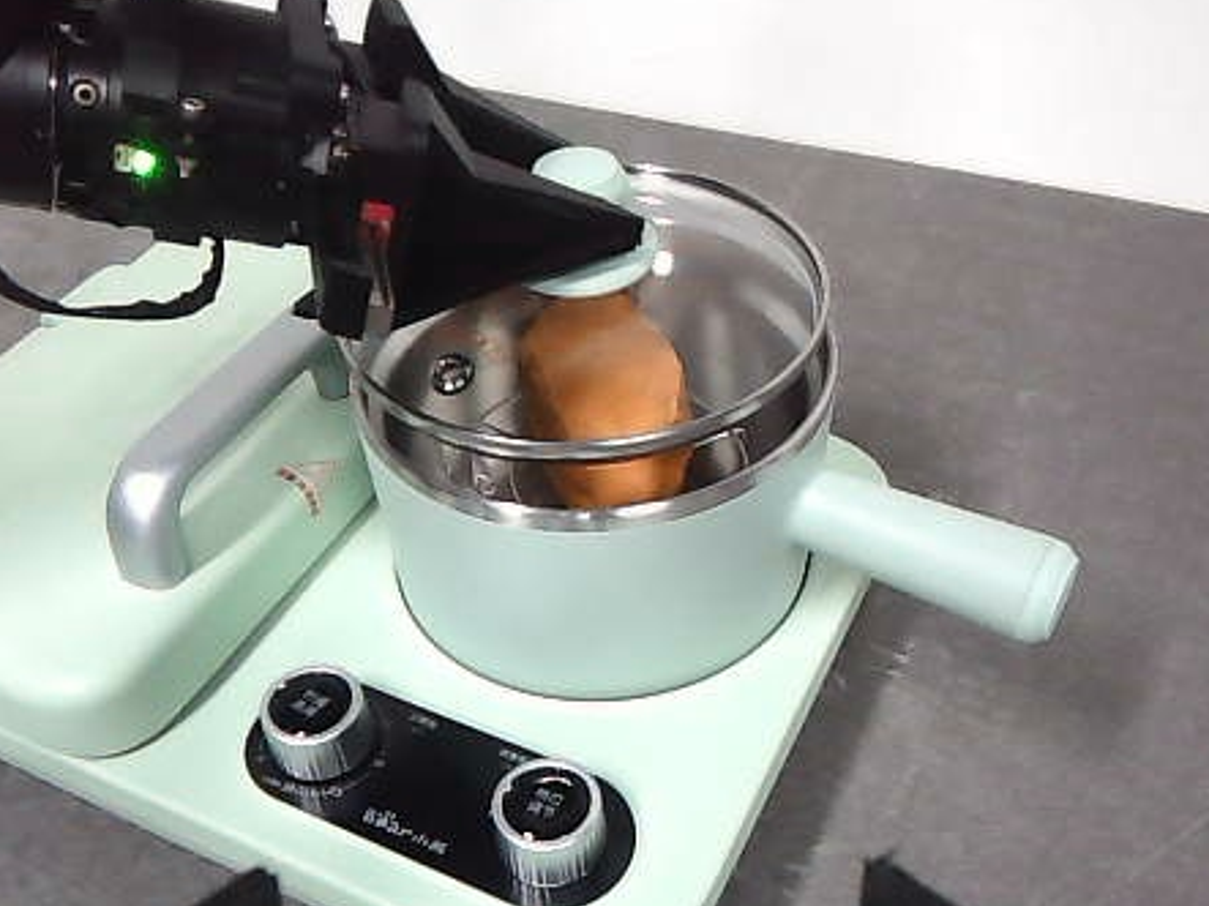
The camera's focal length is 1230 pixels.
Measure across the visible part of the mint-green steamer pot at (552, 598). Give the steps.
Actual size ≈ 16.6 cm
Edge pixels: (673, 173), (739, 657)
Size in pixels = √((739 - 673)² + (657 - 173)²) = 488 px
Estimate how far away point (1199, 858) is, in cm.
41.7
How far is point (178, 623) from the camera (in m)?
0.40
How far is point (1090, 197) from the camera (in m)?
0.69
